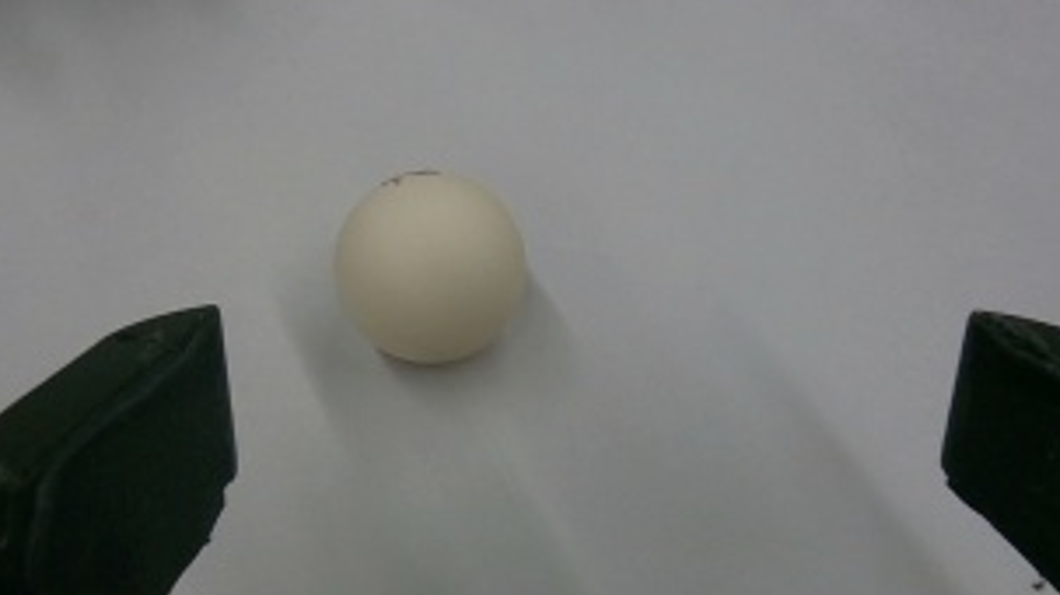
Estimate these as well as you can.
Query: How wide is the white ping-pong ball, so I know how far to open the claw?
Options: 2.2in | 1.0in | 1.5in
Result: 1.5in
